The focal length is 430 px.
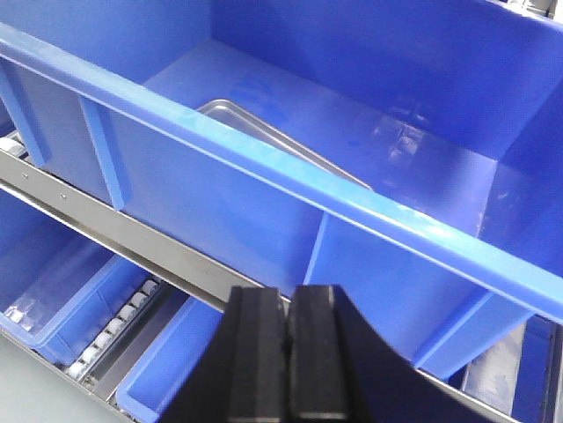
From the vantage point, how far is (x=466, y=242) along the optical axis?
219mm

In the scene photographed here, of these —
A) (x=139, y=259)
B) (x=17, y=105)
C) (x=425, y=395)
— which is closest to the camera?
(x=425, y=395)

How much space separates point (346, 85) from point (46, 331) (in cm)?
64.3

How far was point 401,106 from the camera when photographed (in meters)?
0.565

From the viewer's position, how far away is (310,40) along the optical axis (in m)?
0.560

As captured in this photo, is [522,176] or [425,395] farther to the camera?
[522,176]

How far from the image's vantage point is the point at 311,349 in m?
0.091

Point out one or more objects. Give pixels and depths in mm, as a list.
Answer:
- silver tray (296,147): 529 mm

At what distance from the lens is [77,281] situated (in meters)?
0.993

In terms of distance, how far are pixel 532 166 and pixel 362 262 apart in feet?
0.998

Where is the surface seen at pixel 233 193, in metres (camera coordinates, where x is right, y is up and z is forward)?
(-0.033, 0.003, 0.303)

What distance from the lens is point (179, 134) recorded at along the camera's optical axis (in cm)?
24.8

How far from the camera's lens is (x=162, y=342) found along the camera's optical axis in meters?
0.788

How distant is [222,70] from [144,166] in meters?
0.295

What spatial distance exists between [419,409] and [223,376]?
0.113ft

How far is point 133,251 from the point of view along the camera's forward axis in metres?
0.464

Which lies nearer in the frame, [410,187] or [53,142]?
[53,142]

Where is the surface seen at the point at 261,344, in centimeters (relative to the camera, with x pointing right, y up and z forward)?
(-0.4, -3.0, 9.1)
